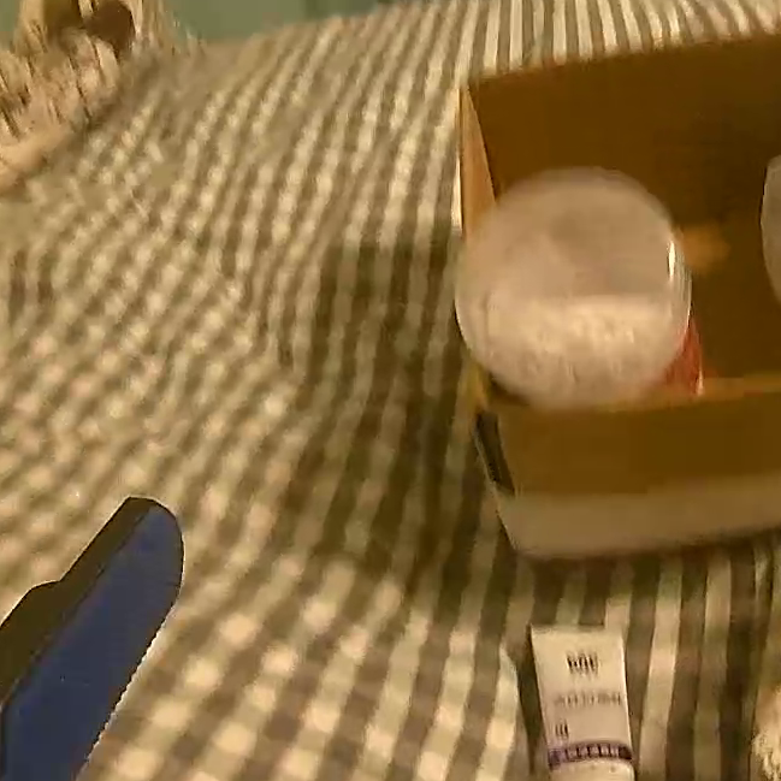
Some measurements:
In the real world, how wide is the plastic jar located at (574, 287) in cm?
6.6
Next, the distance between the cardboard box located at (767, 437) and the plastic jar located at (574, 287). Use cm.
7.2
